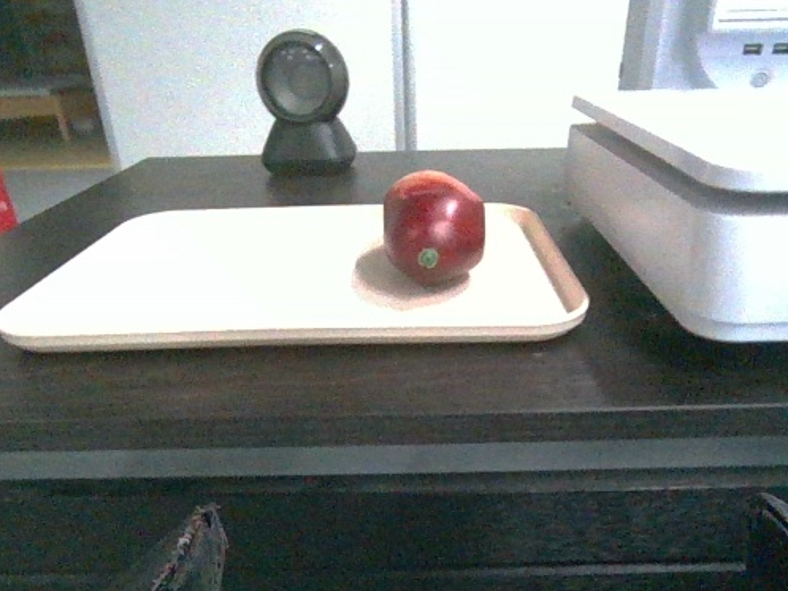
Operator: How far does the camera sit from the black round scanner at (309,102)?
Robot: 65.8cm
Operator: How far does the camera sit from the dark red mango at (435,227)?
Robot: 35.0cm
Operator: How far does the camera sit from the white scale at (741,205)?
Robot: 25.8cm
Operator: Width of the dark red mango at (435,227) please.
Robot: 5.7cm
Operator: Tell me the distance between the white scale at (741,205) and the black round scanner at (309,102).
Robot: 52.1cm
